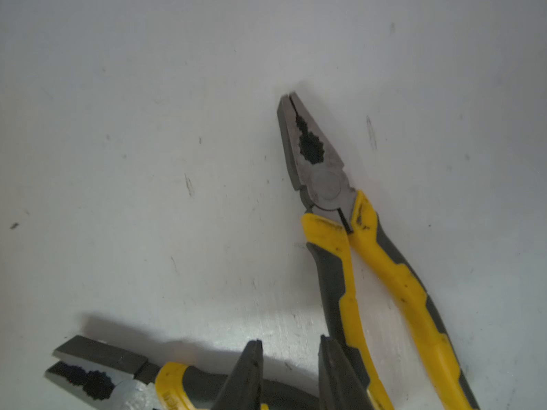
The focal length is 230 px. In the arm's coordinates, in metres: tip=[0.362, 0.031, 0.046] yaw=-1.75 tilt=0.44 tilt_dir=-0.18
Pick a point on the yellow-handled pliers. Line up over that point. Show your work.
Yellow-handled pliers: at (340, 220)
Going straight down, the gripper lands at: (278, 309)
Gap right in the picture ≈ 0.028 m
Gap up in the picture ≈ 0.048 m
Picture right, in the arm's axes = (cos(yaw), sin(yaw)) = (cos(-1.75), sin(-1.75)) = (-0.178, -0.984)
Picture up, in the arm's axes = (-sin(yaw), cos(yaw)) = (0.984, -0.178)
Move = gap right · picture right + gap up · picture up = 0.028 · (-0.178, -0.984) + 0.048 · (0.984, -0.178) = (0.042, -0.036) m
Target = tip + move = (0.362, 0.031) + (0.042, -0.036) = (0.404, -0.005) m
Distance to move = √(0.042² + (-0.036)²) = 0.055 m
Already lined up (within 0.02 m)? 0.055 ≥ 0.02, so no
